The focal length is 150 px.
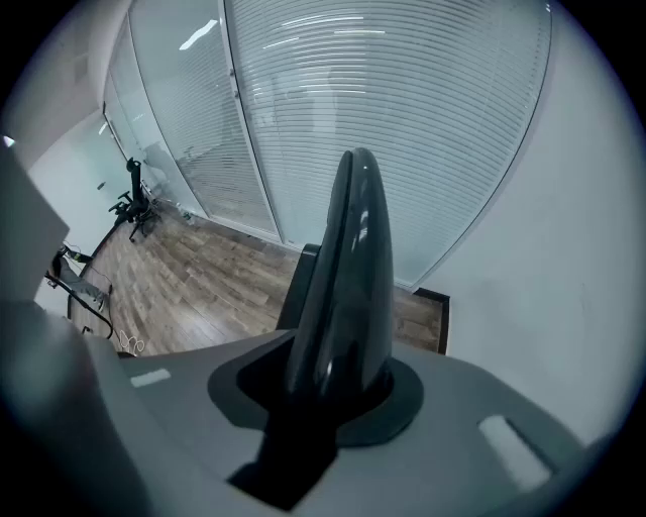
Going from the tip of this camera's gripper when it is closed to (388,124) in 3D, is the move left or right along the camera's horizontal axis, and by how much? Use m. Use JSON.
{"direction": "right", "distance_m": 0.241}

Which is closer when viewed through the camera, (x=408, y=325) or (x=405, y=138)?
(x=405, y=138)

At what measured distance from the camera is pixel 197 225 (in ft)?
5.283

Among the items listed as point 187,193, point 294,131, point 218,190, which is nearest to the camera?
point 294,131

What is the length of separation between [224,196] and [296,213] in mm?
746

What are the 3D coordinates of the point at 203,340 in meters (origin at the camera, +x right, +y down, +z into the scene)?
(-0.870, 0.625, 0.866)

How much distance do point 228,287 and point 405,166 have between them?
139.1 cm

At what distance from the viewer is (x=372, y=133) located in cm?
46.2

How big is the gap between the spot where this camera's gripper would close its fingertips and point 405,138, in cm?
64.9

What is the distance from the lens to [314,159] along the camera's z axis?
2.088 feet

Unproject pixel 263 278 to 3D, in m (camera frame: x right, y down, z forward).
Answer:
(-0.459, 0.177, 1.158)

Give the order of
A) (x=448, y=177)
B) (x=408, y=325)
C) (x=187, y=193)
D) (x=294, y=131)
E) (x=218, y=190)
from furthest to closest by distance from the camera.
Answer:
1. (x=187, y=193)
2. (x=218, y=190)
3. (x=408, y=325)
4. (x=294, y=131)
5. (x=448, y=177)

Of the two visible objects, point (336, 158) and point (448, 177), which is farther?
point (336, 158)

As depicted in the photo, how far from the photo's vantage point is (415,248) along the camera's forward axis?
79.1 centimetres

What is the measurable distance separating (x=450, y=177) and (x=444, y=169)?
0.138ft

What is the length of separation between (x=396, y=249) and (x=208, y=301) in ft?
4.724

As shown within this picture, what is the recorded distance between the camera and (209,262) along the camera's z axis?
1.275 meters

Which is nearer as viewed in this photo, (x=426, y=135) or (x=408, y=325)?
(x=426, y=135)

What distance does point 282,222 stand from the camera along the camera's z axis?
3.675 feet

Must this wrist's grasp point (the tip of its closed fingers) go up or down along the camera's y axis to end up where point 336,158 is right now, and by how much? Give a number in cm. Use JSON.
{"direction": "up", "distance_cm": 47.8}

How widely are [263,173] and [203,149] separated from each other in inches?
23.10

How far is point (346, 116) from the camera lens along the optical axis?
446 mm

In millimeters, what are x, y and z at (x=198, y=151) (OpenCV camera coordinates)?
(-938, -790, 830)

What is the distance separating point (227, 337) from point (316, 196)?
43.23 inches

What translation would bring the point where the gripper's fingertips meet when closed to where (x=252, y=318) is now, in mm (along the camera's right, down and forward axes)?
(-477, 387, 865)

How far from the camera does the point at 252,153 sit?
0.693 metres

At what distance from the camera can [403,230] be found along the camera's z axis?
740 millimetres
